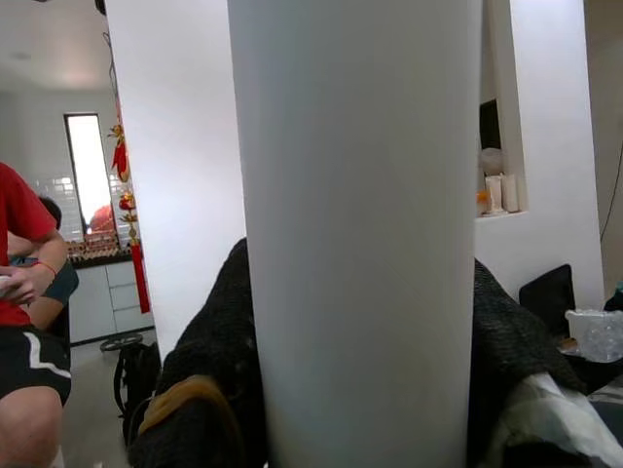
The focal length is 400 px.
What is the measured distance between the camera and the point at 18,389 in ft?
2.81

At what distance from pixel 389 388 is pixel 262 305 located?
0.02 meters

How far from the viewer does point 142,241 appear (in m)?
1.19

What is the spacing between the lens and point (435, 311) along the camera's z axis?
0.177ft

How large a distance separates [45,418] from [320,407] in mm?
1052

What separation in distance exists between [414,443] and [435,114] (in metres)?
0.05

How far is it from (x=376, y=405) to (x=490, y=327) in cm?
2.3

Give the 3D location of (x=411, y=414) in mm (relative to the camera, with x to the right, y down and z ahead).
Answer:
(14, 26, 55)

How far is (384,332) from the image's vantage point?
0.05 metres

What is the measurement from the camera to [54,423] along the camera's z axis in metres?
0.85

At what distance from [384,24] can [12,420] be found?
1097 millimetres

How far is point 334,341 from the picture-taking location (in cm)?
5.4

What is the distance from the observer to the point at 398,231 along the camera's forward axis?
0.174ft

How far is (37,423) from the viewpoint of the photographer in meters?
0.84

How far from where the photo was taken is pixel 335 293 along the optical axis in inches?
2.14

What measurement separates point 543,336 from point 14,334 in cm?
116.7

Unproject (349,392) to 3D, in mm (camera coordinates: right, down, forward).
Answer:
(5, 22, 54)

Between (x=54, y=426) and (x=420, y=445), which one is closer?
(x=420, y=445)

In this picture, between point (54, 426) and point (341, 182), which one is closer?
point (341, 182)

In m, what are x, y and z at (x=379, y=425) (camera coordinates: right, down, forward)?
(0.009, 0.027, 0.054)
